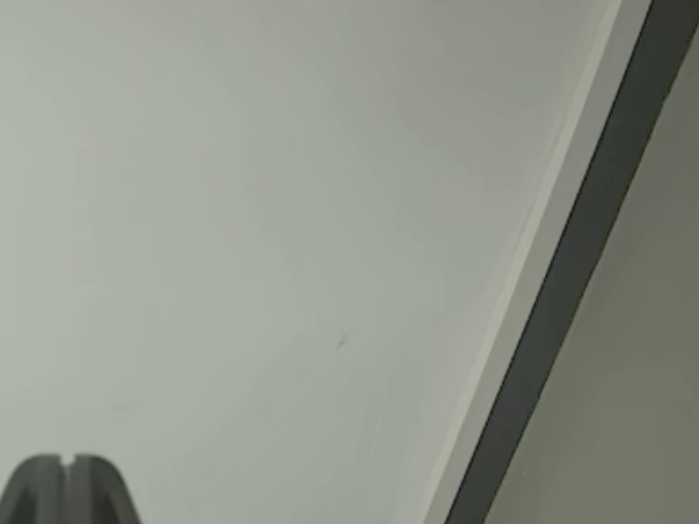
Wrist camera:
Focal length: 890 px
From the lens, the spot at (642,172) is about 81.2 cm away.
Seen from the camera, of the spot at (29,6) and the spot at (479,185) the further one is the spot at (479,185).
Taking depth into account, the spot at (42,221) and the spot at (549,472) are 50.3 cm apart.
